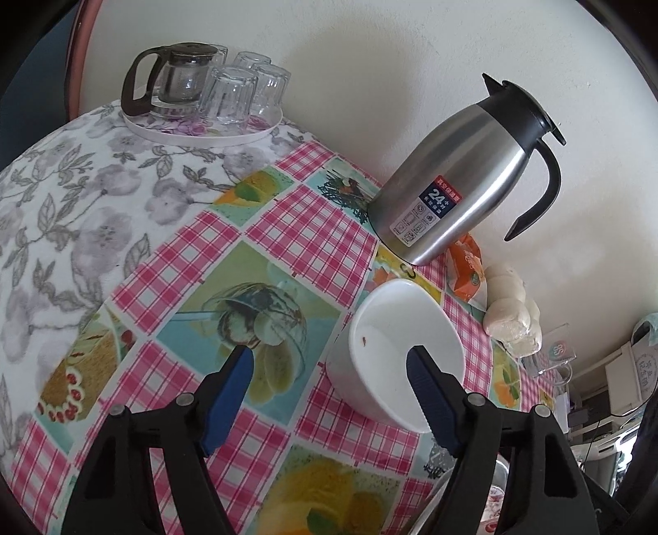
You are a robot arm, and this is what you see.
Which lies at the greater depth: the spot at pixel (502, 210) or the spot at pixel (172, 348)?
The spot at pixel (502, 210)
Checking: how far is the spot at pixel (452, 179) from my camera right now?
9.1 inches
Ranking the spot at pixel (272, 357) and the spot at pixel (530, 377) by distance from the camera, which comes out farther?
The spot at pixel (530, 377)
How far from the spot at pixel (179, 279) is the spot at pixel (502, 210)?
19.6 inches
